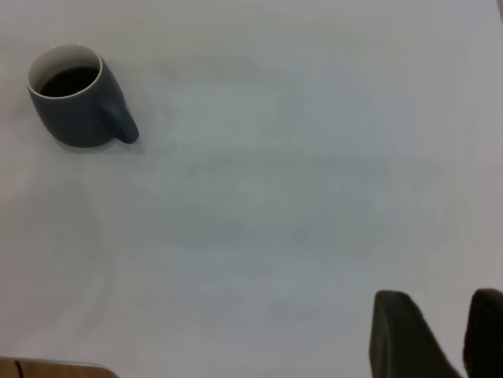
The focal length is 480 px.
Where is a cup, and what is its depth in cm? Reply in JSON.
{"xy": [77, 98], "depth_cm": 53.2}
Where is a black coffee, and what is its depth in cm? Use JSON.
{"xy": [72, 80], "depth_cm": 59.2}
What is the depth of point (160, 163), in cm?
62.6
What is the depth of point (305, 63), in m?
0.715
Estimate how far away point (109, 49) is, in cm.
72.2
